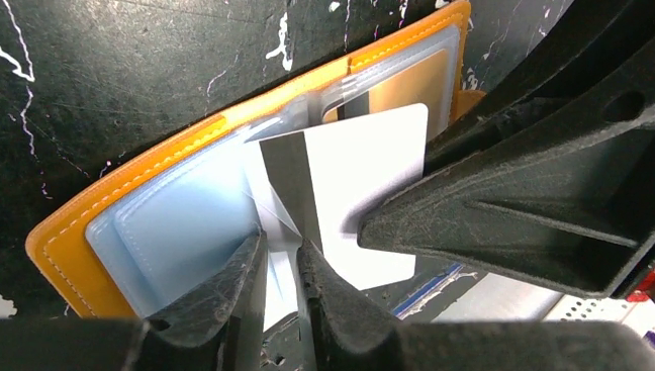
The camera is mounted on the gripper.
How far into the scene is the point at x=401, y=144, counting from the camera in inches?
5.4 in
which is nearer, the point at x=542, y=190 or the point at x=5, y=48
the point at x=5, y=48
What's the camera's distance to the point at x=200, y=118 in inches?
4.5 in
